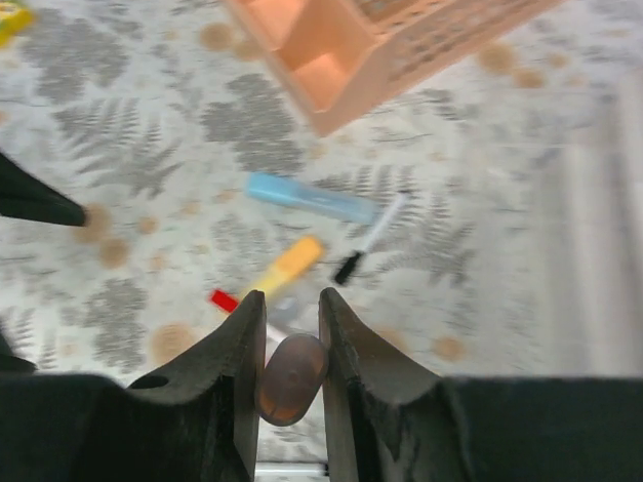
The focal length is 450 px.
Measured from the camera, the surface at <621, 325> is 29.0 centimetres away.
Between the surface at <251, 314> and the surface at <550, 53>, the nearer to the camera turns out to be the surface at <251, 314>.
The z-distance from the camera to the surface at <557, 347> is 36.1 centimetres.
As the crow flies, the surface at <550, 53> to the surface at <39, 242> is 52.8 centimetres.
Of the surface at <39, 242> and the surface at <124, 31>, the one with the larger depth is the surface at <124, 31>.
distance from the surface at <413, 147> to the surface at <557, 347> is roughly 20.9 centimetres
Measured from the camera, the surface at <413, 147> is 42.2 centimetres away.
